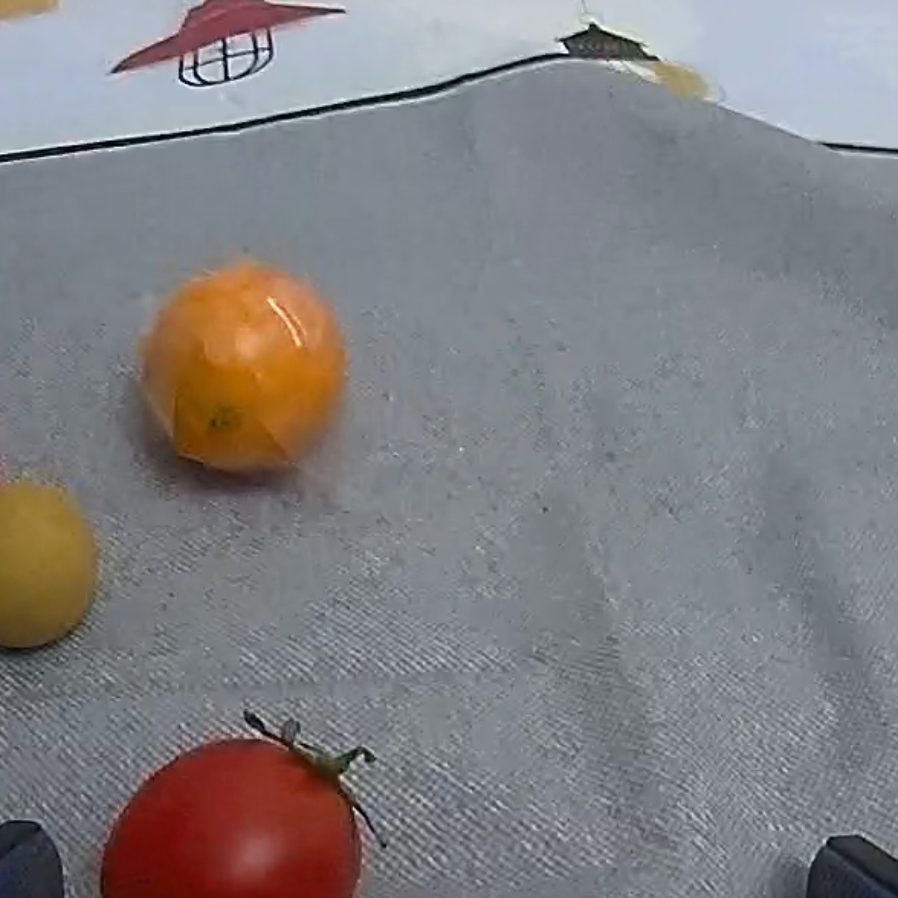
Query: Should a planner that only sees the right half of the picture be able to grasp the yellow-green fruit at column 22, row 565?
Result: No
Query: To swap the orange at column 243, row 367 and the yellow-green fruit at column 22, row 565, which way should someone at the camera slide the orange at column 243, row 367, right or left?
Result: Left
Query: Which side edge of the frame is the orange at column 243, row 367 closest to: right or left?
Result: Left
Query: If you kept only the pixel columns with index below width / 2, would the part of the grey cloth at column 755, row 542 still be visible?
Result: No
